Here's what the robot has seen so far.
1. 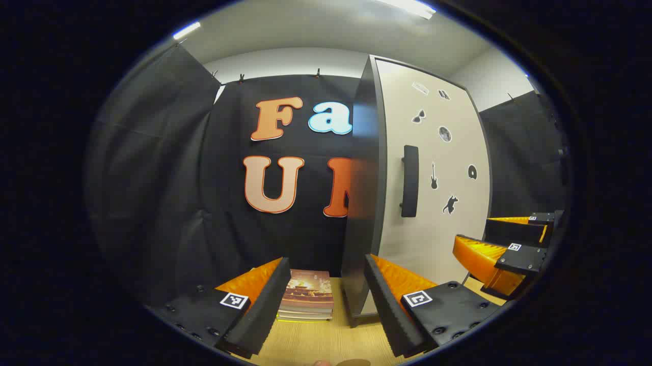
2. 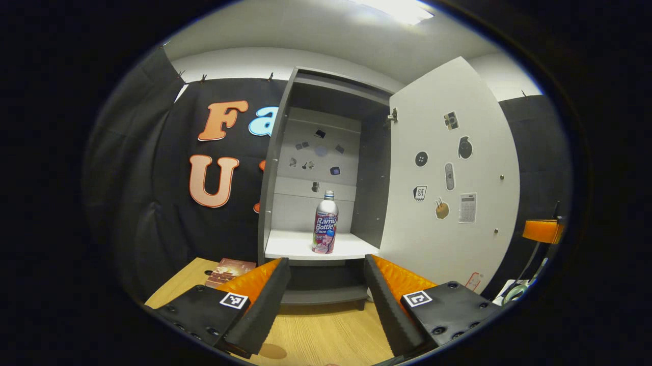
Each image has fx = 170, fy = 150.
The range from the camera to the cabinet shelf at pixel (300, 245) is 48 centimeters.
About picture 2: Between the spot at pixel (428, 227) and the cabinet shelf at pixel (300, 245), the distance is 37 centimeters.
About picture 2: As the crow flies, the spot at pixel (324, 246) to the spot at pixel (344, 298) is 23 centimeters.
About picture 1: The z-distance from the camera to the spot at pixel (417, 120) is 29 centimeters.
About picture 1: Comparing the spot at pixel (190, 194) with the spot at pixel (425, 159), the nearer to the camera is the spot at pixel (425, 159).
